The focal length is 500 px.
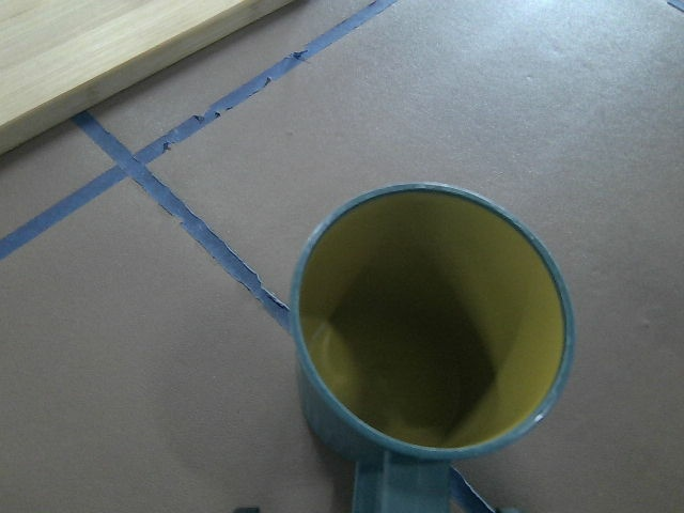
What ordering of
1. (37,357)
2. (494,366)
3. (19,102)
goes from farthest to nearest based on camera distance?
1. (19,102)
2. (37,357)
3. (494,366)

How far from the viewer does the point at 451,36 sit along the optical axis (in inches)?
13.36

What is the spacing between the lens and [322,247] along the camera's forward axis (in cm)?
16.0

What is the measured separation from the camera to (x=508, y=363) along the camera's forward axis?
17.9 cm

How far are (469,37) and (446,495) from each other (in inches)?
12.02

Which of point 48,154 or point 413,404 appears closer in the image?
point 413,404

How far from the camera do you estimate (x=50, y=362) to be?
21.9 centimetres

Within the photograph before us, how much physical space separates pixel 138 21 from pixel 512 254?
0.860 feet

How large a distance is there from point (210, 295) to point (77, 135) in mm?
125

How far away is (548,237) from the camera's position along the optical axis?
0.27m

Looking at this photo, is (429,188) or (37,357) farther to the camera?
(37,357)

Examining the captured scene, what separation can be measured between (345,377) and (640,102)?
0.892ft

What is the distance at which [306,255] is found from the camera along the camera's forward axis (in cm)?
14.4

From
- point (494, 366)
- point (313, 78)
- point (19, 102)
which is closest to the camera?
point (494, 366)

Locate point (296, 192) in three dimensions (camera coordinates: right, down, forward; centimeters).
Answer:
(-2.5, -3.6, 27.1)

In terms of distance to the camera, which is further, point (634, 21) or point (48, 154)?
point (634, 21)

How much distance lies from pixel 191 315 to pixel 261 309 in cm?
3.2

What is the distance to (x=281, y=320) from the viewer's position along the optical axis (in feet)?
0.78

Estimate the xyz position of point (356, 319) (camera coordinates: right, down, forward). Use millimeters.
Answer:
(7, 28, 236)

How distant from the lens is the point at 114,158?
0.885 ft

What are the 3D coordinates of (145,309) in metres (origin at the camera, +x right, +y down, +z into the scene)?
(-0.092, 0.023, 0.234)

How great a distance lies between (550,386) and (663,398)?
143 mm

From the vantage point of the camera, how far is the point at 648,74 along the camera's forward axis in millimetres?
341
